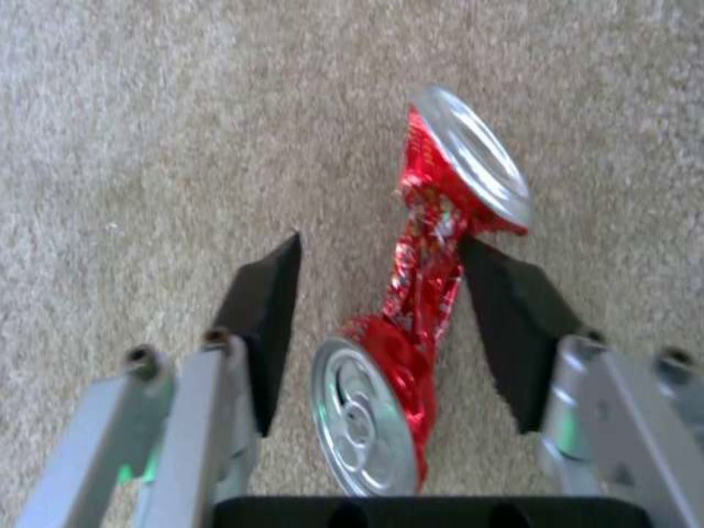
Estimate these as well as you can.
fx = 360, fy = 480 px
Given 3 inches, is the crushed red can seen at (411, 294) nearer the camera than that?
no
So how far away from us is pixel (26, 243) in this picture in inches? Number only.
8.0
closer to camera: pixel (256, 65) or pixel (673, 162)?
pixel (673, 162)
Tell me which of pixel (685, 53) and pixel (98, 48) is more distant from the lens.
pixel (98, 48)
depth check: pixel (162, 73) beyond pixel (612, 27)?
yes
Using depth, how far is the crushed red can seen at (411, 294) from pixel (612, 27) in inches? Number only.
4.6
Find the distance between pixel (98, 48) and pixel (162, 73). In inches, please. Number only.
1.8
